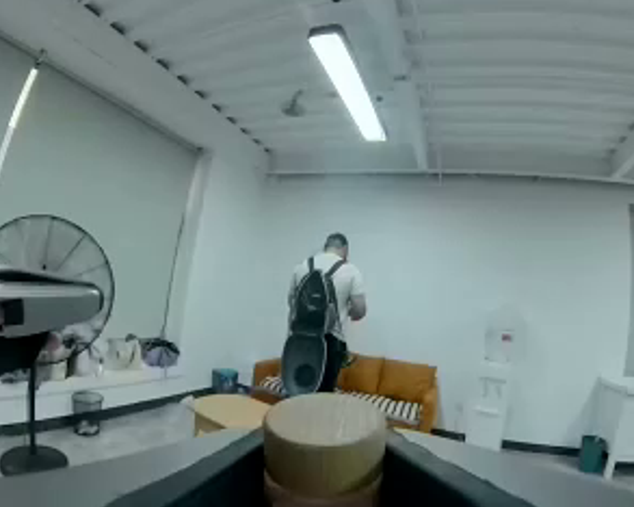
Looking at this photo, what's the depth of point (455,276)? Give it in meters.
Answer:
3.12
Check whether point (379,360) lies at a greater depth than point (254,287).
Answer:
No
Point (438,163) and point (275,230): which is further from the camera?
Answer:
point (275,230)
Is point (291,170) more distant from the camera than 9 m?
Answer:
No
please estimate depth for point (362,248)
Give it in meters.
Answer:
3.57
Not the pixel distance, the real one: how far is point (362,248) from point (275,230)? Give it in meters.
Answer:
1.14
